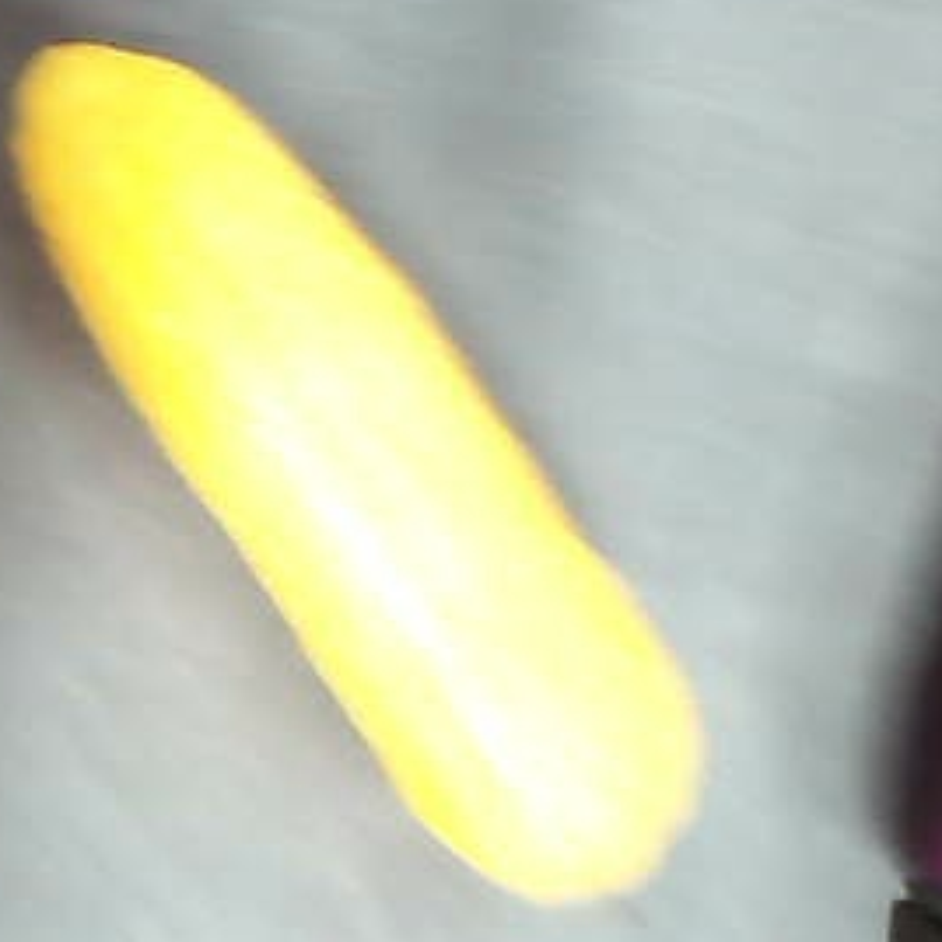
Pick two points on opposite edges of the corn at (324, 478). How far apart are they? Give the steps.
True size ≈ 4.1 cm
Edge pixels: (233, 541), (473, 378)
Apparent size = √((473 − 233)² + (541 − 378)²) = 290 px
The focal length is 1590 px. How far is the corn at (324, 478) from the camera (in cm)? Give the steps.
Distance = focal length × true size ÷ apparent size = 1590 × 4.1 ÷ 290 = 22.5 cm
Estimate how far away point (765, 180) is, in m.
0.27
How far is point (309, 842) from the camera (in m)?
0.25
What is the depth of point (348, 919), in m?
0.25
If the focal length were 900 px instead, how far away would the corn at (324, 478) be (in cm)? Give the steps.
Distance = focal length × true size ÷ apparent size = 900 × 4.1 ÷ 290 = 12.7 cm
